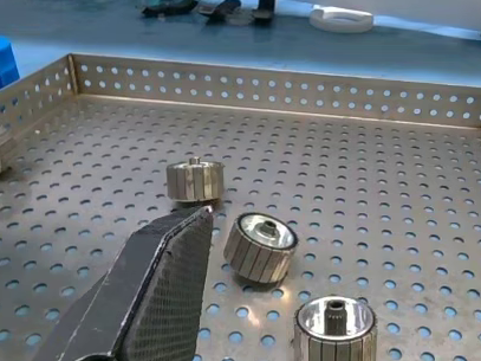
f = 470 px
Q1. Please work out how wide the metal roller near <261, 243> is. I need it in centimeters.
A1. 3.5 centimetres.

